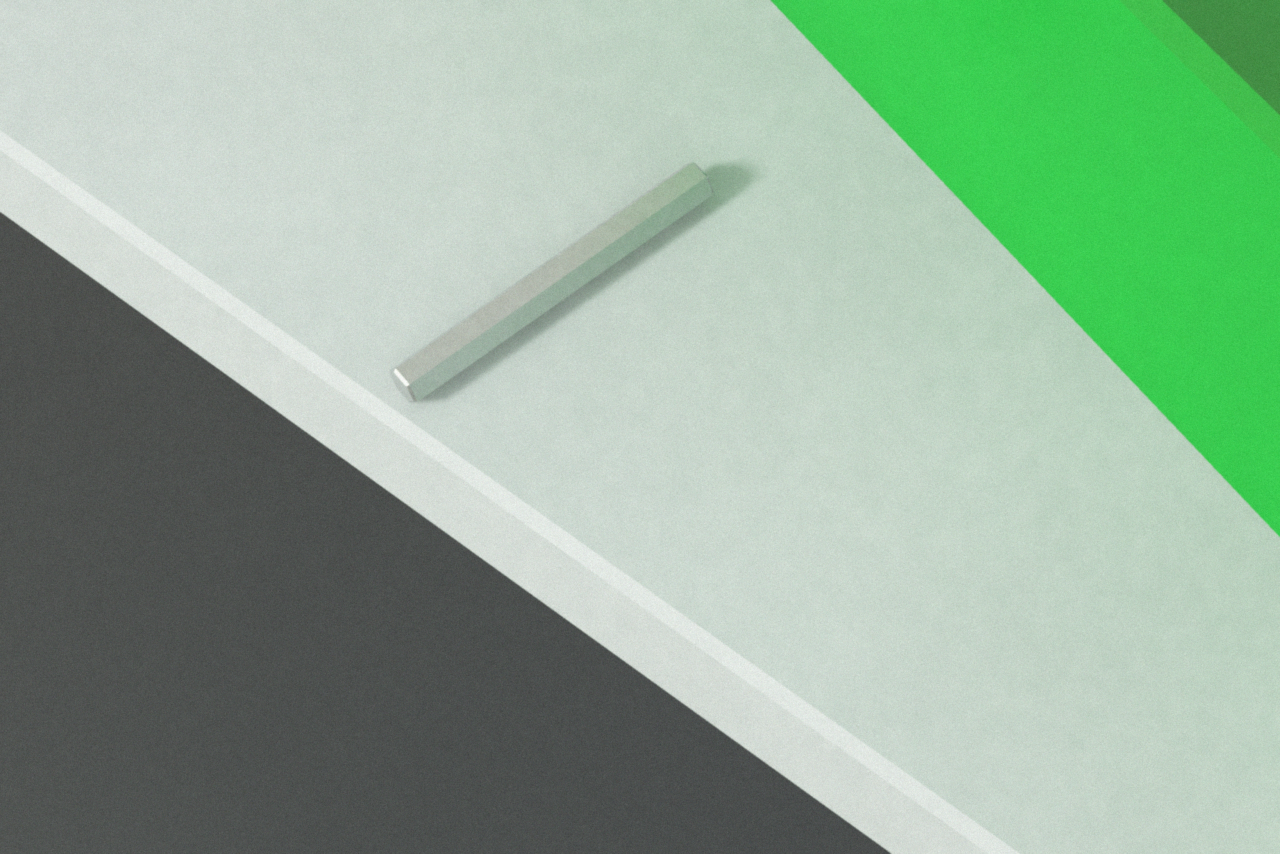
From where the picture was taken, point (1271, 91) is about 43.9 cm away.
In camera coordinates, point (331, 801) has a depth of 115.0 cm.
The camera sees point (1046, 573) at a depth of 40.6 cm.
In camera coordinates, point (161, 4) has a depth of 45.0 cm.
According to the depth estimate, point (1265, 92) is 43.9 cm from the camera.
